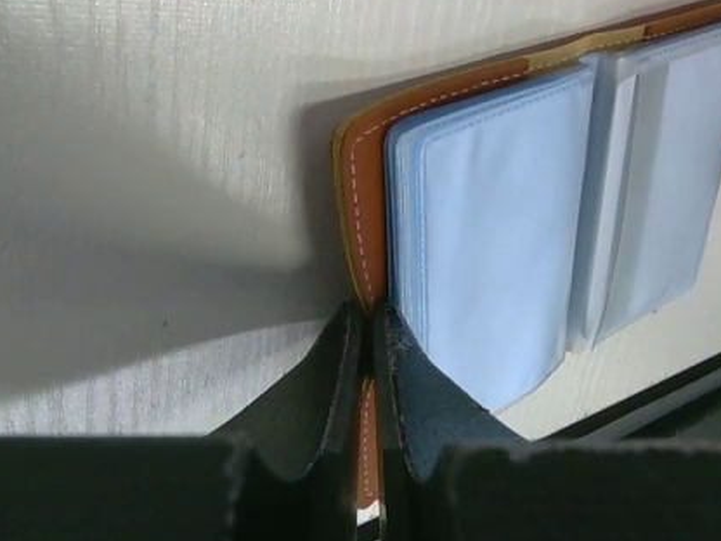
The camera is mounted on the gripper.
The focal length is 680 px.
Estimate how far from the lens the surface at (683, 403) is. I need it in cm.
31.6 centimeters
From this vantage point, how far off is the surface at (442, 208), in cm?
13.9 centimeters
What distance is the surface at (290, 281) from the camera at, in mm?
138 millimeters
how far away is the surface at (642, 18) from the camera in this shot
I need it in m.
0.168 meters
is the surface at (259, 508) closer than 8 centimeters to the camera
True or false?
true
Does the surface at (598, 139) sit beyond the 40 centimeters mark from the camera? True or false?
false
